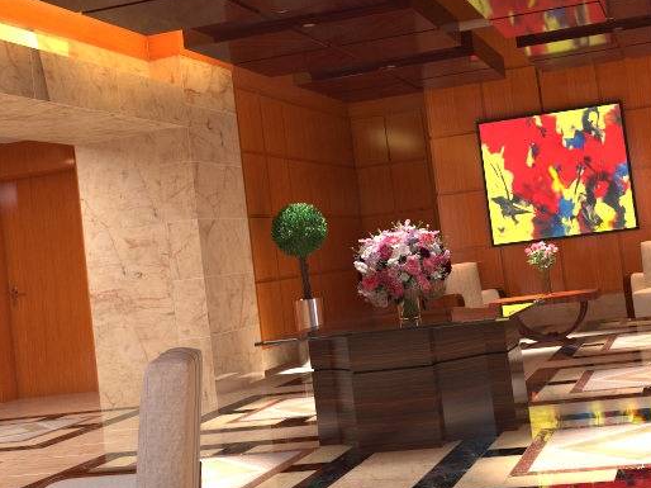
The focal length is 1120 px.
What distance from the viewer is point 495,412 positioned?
7.09 meters

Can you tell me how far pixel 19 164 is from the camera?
13.7 m

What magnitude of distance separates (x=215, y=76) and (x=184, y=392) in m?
9.51

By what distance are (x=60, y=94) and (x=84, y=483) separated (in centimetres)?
612

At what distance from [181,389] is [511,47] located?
41.8ft

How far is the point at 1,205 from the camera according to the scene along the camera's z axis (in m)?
14.2

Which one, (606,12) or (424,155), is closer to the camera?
(606,12)

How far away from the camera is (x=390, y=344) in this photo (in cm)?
689

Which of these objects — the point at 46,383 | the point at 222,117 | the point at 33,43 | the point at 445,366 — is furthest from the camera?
the point at 46,383

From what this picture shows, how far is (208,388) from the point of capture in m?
11.6

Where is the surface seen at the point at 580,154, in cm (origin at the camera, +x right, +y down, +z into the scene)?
(343, -120, 1486)

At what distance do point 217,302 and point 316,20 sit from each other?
3374 millimetres

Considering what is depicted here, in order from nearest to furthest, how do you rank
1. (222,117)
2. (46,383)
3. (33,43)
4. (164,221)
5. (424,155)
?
(33,43) < (164,221) < (222,117) < (46,383) < (424,155)

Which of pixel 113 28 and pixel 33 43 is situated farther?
pixel 113 28

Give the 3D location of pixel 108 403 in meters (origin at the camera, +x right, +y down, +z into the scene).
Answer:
(-2.23, 1.63, 11.91)

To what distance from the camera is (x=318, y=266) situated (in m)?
15.9

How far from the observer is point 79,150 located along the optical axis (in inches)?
472

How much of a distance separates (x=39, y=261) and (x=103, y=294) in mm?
2495

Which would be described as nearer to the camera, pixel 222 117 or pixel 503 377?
pixel 503 377

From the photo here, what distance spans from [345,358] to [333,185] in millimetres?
9899

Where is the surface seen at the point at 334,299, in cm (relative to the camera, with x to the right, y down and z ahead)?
(15, 80, 1645)

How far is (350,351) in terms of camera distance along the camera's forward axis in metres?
6.97

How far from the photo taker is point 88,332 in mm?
13882
